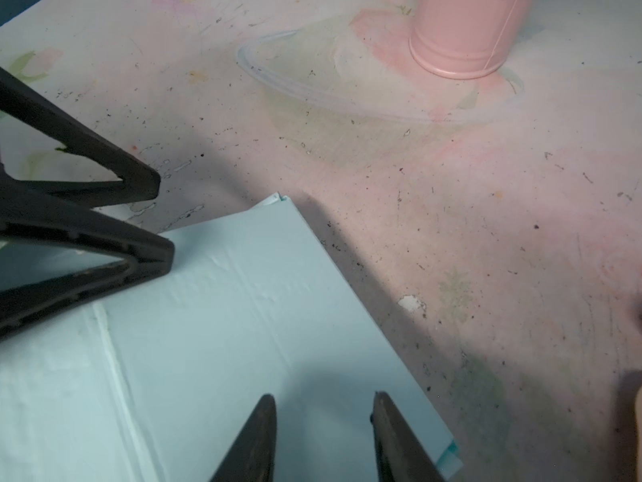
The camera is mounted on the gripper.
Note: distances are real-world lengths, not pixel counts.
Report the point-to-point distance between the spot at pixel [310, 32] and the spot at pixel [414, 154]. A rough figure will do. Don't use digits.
eighteen centimetres
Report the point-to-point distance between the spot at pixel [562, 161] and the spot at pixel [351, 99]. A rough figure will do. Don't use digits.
eighteen centimetres
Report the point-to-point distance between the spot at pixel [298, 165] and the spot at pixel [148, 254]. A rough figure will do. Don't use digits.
fifteen centimetres
